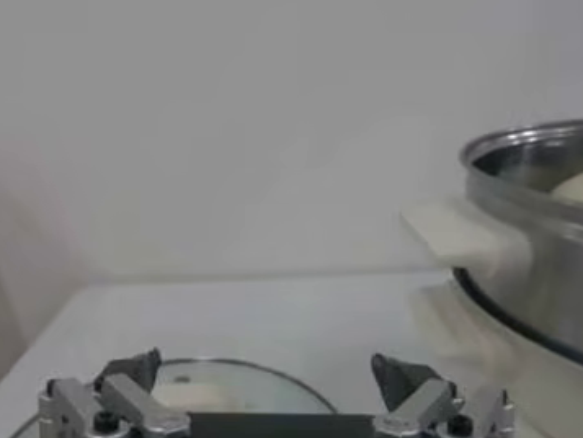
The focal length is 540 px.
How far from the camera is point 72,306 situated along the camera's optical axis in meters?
0.655

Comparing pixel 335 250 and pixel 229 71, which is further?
pixel 335 250

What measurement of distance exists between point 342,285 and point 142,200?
27.4 centimetres

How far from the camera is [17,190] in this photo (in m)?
0.676

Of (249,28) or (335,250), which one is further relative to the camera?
(335,250)

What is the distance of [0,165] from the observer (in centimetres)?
66.7

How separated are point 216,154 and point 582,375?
49.0cm

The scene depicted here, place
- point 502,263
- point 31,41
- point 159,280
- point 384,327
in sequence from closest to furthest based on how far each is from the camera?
point 502,263, point 384,327, point 31,41, point 159,280

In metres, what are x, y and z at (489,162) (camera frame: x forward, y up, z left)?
(0.377, 0.038, -0.133)

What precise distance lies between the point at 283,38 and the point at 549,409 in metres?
0.480

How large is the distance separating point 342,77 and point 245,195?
0.599ft

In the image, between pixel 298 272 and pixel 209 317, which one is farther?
pixel 298 272

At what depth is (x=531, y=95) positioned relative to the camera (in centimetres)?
64.3

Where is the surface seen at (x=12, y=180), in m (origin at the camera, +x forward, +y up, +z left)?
(0.672, 0.050, 0.364)

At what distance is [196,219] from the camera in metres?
0.686

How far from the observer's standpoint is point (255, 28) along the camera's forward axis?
0.620 meters

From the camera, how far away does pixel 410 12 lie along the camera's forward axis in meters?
0.616

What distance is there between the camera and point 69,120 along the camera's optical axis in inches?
25.61

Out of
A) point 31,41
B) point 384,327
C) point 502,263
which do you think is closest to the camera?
point 502,263

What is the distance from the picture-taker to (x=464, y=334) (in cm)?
30.8

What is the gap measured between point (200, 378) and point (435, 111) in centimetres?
40.3

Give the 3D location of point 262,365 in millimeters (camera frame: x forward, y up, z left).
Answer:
(521, -142, 29)

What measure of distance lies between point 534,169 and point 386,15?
29.5 centimetres
